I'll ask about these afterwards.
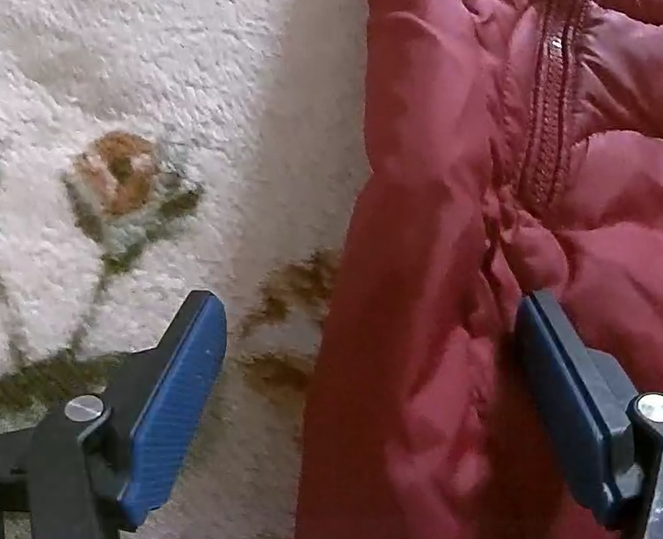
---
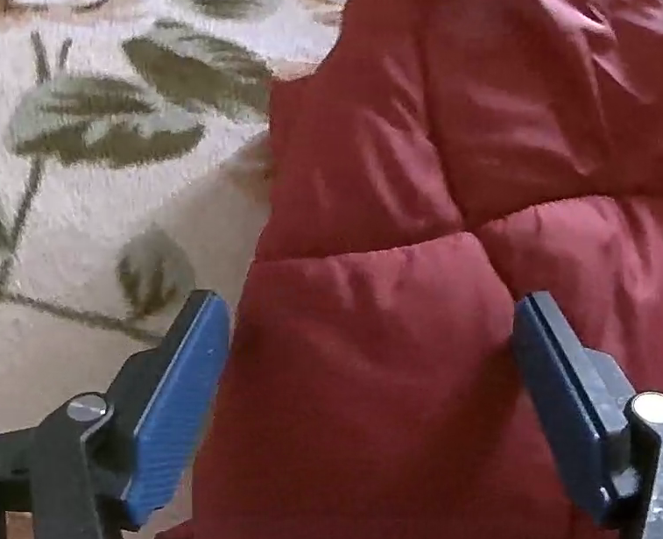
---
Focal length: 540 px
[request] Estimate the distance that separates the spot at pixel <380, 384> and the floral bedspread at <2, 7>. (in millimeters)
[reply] The 3D distance between the spot at pixel <380, 384> and the floral bedspread at <2, 7> comes to 256 millimetres.
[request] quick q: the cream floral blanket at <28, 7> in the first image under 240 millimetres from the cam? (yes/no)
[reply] yes
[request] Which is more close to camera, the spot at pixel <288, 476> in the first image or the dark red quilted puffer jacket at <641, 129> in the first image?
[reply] In the depth comparison of the spot at pixel <288, 476> in the first image and the dark red quilted puffer jacket at <641, 129> in the first image, the closer one is the spot at pixel <288, 476> in the first image.
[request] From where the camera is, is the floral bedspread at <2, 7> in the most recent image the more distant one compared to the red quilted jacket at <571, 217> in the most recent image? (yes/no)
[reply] yes
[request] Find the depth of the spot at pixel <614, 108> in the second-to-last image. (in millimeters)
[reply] The spot at pixel <614, 108> in the second-to-last image sits 158 millimetres from the camera.
